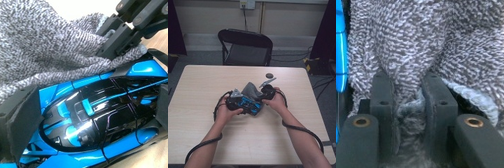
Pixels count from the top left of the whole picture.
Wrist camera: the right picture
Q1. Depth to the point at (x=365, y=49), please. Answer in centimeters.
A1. 8.8 cm

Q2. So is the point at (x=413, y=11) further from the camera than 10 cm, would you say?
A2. no

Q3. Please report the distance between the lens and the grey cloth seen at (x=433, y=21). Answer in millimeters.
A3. 79 mm

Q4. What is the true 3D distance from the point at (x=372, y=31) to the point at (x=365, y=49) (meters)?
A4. 0.008 m

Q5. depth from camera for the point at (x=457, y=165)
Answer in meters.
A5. 0.070 m

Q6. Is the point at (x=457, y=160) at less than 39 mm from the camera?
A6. no

